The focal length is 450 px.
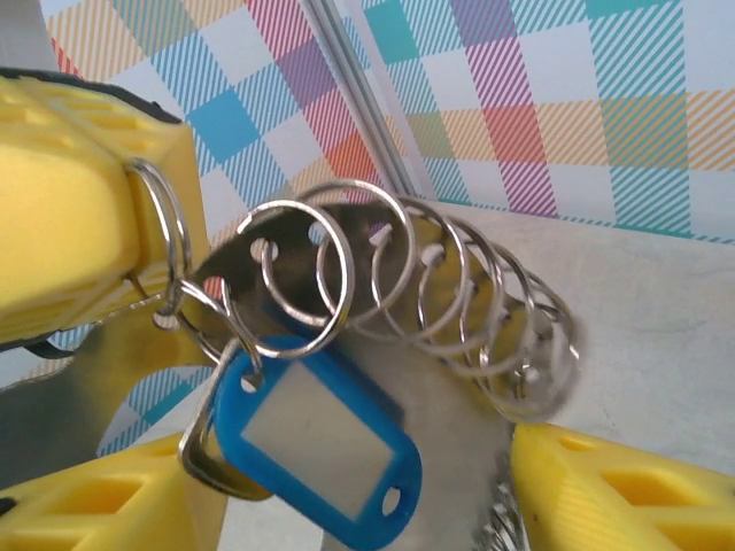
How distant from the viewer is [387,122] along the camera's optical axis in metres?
0.845

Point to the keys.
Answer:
(310,442)

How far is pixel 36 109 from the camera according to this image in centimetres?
7.9

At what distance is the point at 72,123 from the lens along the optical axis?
0.255ft

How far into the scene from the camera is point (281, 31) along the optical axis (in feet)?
2.392

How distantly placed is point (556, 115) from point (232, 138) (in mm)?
481

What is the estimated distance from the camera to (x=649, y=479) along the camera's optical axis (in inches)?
2.76

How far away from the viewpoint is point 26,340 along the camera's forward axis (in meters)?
0.081

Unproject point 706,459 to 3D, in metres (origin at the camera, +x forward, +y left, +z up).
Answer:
(0.346, -0.266, -0.141)

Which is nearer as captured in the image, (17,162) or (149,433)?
(17,162)

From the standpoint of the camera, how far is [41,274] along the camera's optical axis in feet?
0.213

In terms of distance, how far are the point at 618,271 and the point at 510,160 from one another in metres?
0.239

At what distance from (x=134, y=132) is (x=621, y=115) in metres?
0.563

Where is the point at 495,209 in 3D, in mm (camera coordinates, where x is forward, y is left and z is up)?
(771, -228, 116)

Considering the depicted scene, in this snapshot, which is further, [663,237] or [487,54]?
[487,54]

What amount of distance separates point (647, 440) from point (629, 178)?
323 mm

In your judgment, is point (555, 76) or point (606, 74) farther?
point (555, 76)

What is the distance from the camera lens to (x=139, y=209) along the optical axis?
0.219ft
